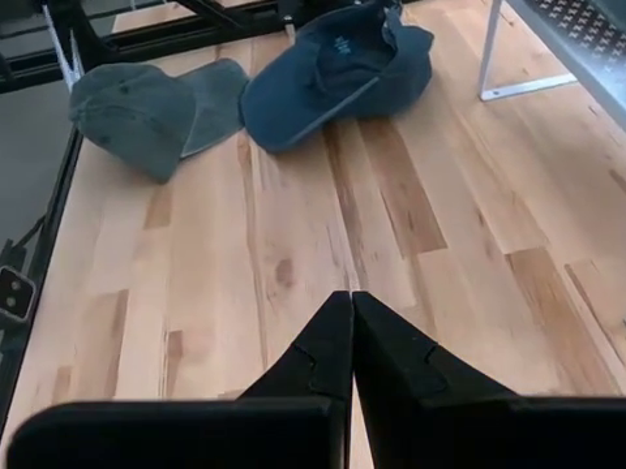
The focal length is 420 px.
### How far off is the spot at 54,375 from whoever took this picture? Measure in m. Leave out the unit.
0.371

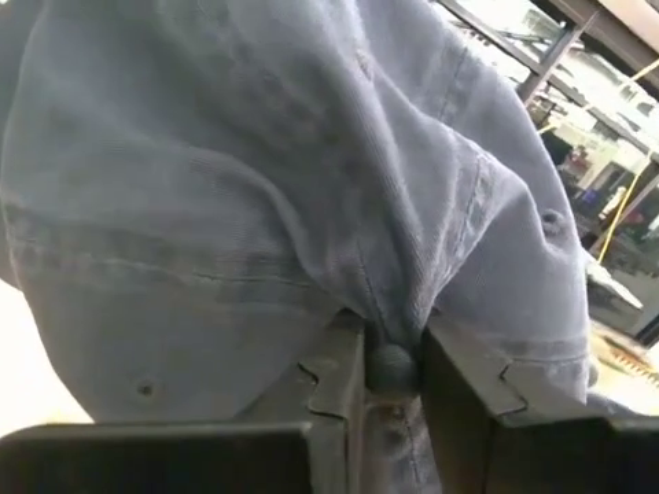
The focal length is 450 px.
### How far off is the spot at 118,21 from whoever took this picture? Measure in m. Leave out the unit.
0.112

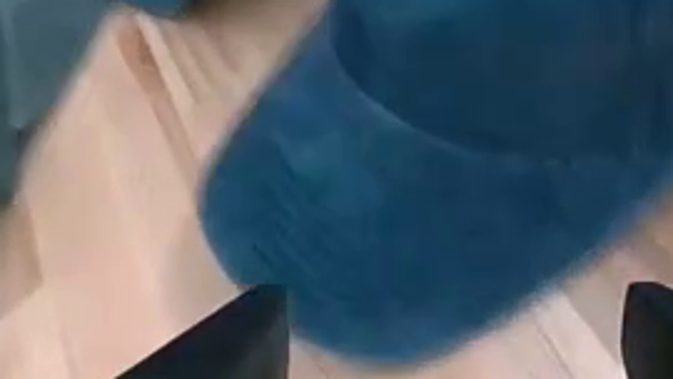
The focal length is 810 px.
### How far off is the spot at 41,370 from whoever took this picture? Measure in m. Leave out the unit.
0.349

